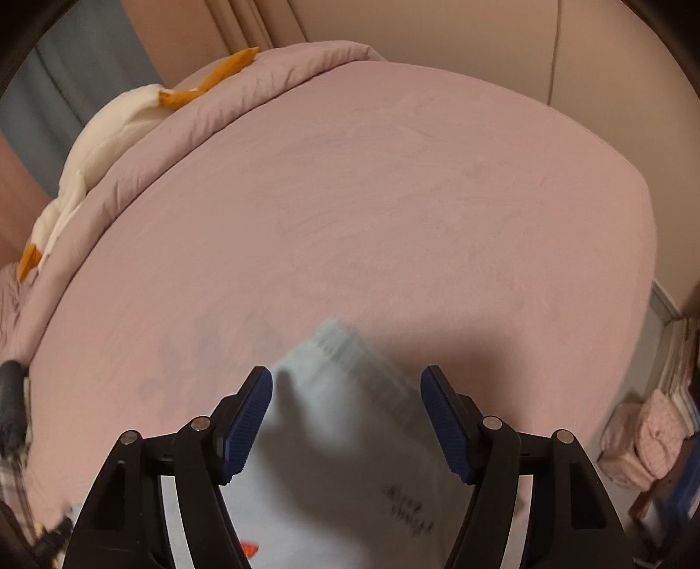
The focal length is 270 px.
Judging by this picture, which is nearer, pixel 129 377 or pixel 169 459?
pixel 169 459

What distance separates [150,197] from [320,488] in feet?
1.57

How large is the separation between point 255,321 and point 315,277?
1.98 inches

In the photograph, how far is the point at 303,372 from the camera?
14.8 cm

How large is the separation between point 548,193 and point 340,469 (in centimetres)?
24.9

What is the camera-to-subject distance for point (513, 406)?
11.6 centimetres

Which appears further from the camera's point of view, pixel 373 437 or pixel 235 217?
pixel 235 217

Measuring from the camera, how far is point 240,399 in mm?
90

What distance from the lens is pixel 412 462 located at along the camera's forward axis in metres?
0.11

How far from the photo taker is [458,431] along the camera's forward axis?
0.239ft

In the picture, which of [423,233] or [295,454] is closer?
[295,454]

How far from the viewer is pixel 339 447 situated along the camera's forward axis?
0.12 m

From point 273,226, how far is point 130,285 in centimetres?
20.8

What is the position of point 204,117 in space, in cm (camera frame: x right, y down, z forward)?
(-26.8, -34.1, 36.5)

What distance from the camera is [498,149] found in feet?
0.65

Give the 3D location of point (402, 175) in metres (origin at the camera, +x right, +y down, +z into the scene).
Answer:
(0.045, -0.105, 0.205)

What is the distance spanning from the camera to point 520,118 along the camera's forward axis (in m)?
0.22

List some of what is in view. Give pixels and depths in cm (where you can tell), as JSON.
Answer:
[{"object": "pink quilted bag", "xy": [643, 442]}, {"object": "pants", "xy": [345, 394], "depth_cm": 13.7}, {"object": "goose", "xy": [101, 145]}]
